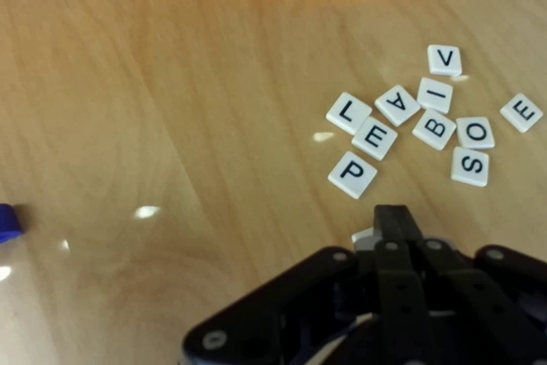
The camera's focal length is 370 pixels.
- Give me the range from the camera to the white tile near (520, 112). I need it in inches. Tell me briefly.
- Roughly 8.4in.
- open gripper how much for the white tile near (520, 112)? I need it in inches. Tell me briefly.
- 0.7in, roughly.
